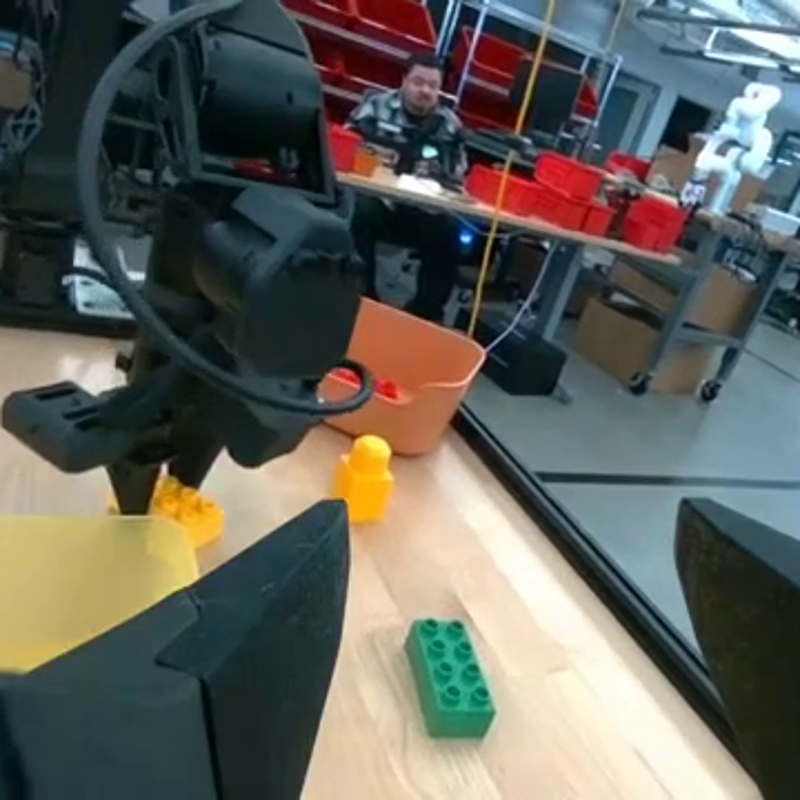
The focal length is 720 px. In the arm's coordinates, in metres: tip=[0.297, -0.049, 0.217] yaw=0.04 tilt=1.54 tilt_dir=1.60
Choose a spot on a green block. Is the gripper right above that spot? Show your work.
Green block: pixel (454, 696)
Where the gripper would land: below the picture
Offset right in the picture ≈ 0.057 m
Offset up in the picture ≈ 0.182 m
Picture right, in the arm's axes = (cos(yaw), sin(yaw)) = (cos(0.04), sin(0.04)) = (0.999, 0.040)
Picture up, in the arm's axes = (-sin(yaw), cos(yaw)) = (-0.040, 0.999)
Move = offset right × picture right + offset up × picture up = 0.057 × (0.999, 0.040) + 0.182 × (-0.040, 0.999) = (0.050, 0.184) m
New position = tip + move = (0.297, -0.049) + (0.050, 0.184) = (0.347, 0.135) m
Length of the move = √(0.050² + 0.184²) = 0.191 m
Lined up (within 0.02 m)? 0.191 ≥ 0.02, so no
